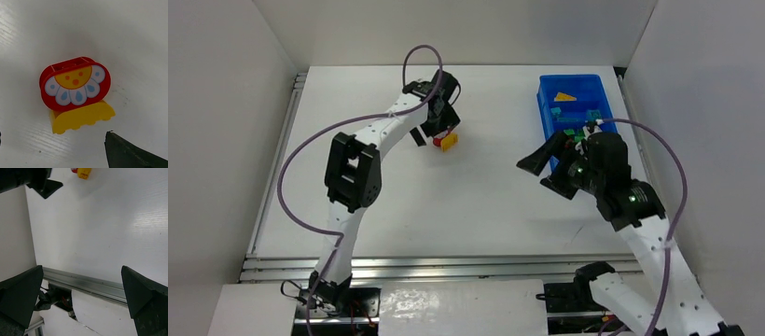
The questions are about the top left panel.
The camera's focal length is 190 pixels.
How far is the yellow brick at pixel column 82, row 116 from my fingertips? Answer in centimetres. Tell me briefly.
Around 4.6 centimeters, I'd say.

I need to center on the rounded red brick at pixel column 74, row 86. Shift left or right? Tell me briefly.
Right, I think.

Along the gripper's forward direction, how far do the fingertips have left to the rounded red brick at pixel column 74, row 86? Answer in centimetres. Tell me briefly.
Approximately 4.5 centimeters.

